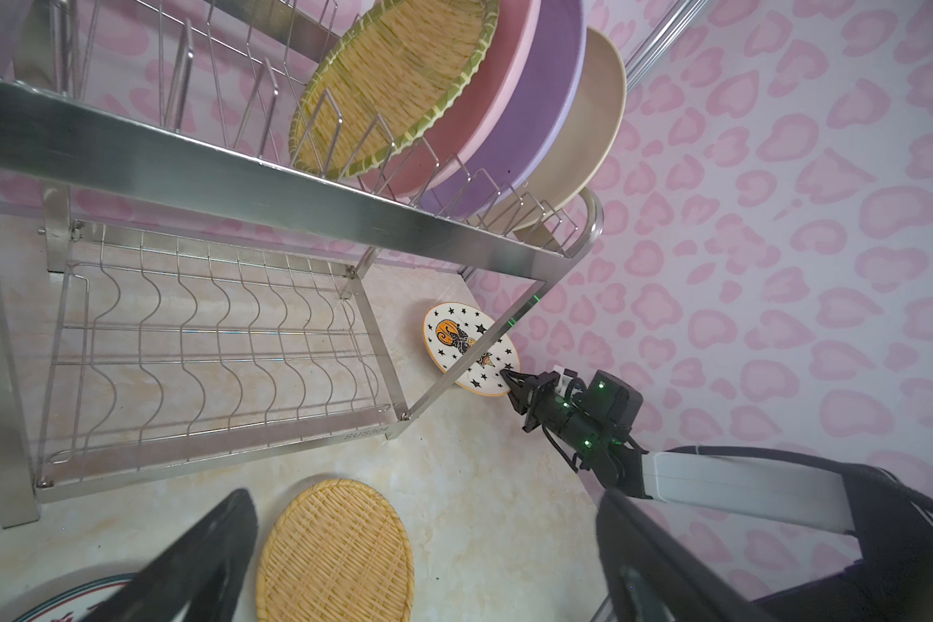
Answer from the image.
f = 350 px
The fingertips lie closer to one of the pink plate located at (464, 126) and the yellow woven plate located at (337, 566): the pink plate.
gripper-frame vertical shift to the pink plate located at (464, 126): Up 8.6 cm.
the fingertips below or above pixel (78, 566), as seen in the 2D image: Above.
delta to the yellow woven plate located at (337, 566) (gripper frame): Left 9.7 cm, down 32.7 cm, forward 16.4 cm.
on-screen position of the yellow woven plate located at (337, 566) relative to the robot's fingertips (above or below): Below.
